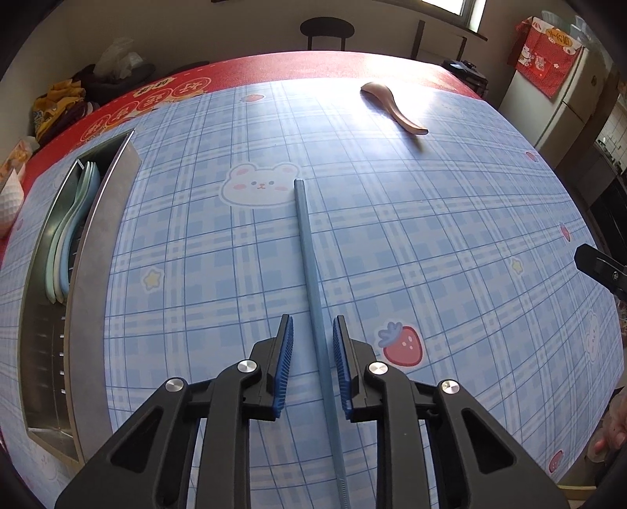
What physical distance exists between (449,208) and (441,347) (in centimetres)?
11.4

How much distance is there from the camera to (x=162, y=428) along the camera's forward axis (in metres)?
0.044

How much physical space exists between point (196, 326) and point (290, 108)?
24.1cm

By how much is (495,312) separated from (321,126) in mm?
227

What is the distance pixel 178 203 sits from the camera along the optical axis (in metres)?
0.167

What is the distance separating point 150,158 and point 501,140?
47.2cm

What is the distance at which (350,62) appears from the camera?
341 millimetres

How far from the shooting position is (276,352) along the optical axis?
89 millimetres

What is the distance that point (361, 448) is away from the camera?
98mm

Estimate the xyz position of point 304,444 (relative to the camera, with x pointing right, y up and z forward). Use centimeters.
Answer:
(-0.4, -9.5, 9.9)

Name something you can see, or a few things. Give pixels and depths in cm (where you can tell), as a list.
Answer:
- white bowl [10, 196]
- pink spoon [392, 104]: 23.7 cm
- fridge [564, 98]
- steel utensil tray [90, 243]
- blue chopstick [310, 259]: 14.7 cm

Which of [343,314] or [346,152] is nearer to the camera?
[343,314]

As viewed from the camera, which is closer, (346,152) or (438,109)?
(346,152)

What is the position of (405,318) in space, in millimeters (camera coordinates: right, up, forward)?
(55, -34, 132)

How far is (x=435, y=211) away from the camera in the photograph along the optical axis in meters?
0.171

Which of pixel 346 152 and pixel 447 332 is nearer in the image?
pixel 447 332

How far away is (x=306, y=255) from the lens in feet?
0.484

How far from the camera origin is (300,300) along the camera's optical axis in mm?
136
